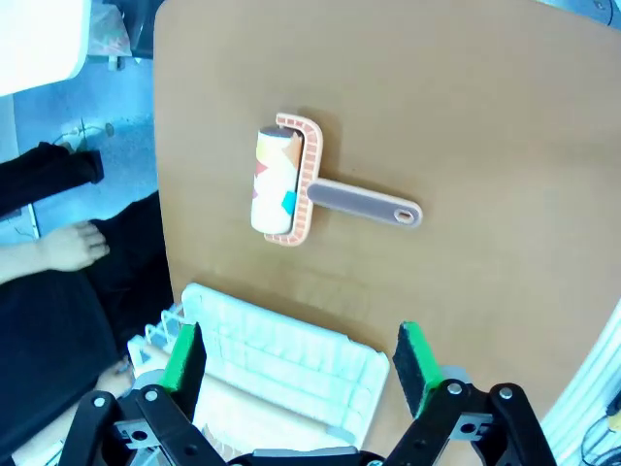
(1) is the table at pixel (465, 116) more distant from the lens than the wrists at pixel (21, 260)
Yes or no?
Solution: no
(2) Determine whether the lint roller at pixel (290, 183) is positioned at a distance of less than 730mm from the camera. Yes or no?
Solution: yes
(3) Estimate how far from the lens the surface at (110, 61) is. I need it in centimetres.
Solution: Somewhere near 126cm.
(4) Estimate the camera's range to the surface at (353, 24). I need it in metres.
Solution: It's 0.28m away.
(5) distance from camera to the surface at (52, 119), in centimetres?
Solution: About 162cm.
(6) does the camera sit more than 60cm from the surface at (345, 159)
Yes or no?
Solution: no
